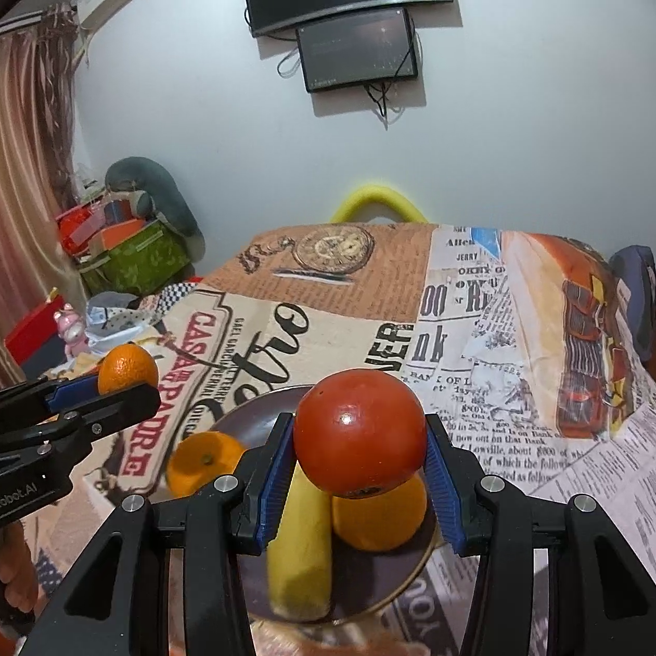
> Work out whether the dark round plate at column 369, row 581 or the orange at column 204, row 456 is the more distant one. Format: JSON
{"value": "orange"}
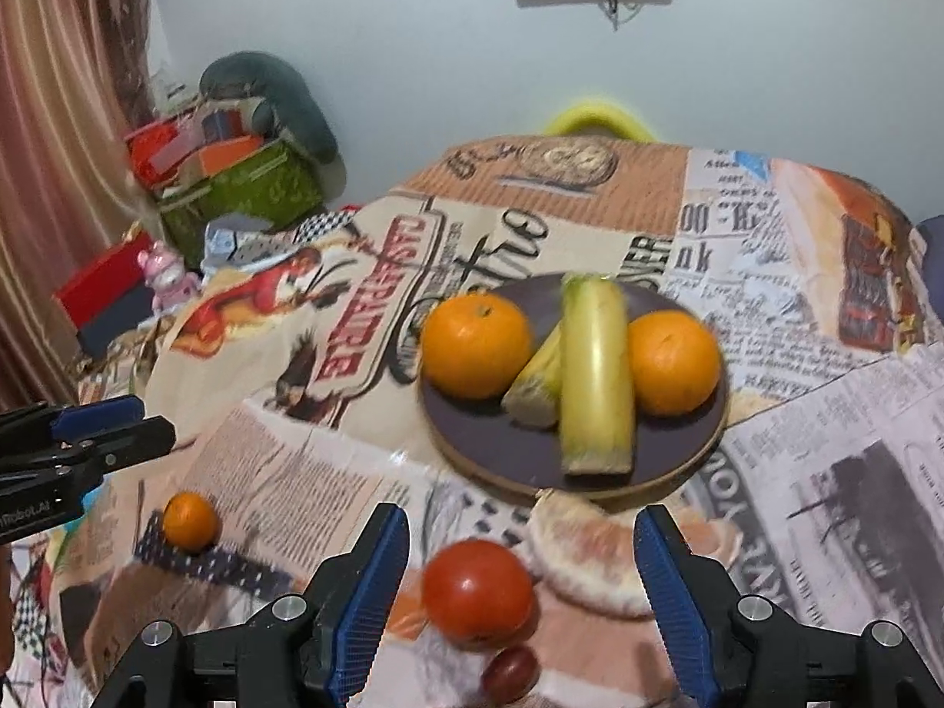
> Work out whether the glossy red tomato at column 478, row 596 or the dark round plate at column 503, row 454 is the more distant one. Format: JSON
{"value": "dark round plate"}
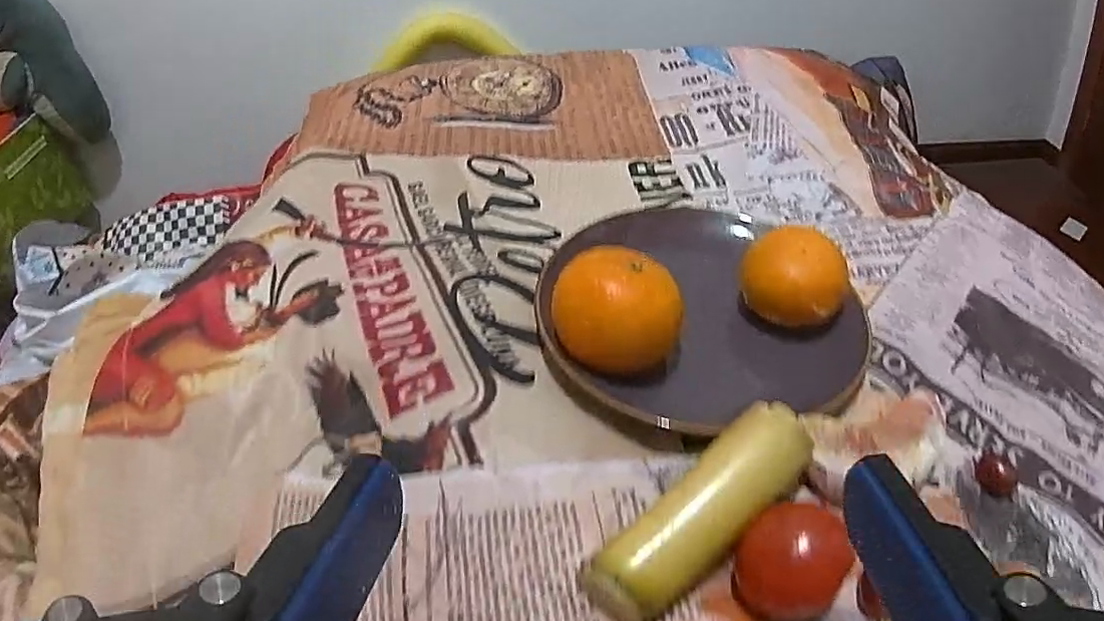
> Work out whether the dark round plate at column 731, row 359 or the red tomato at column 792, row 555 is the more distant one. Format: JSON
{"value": "dark round plate"}
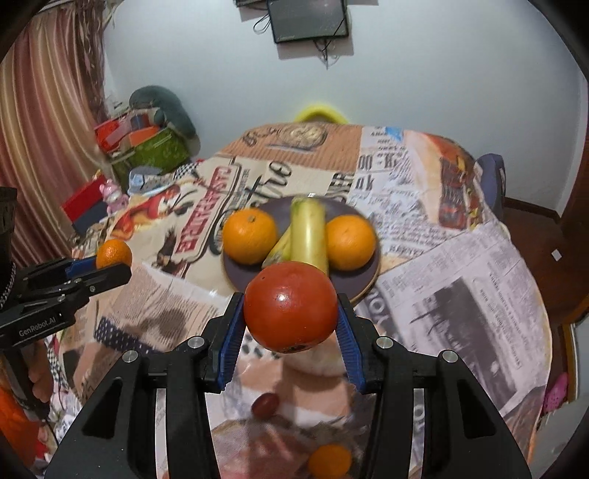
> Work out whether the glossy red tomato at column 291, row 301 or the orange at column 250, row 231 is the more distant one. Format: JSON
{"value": "orange"}
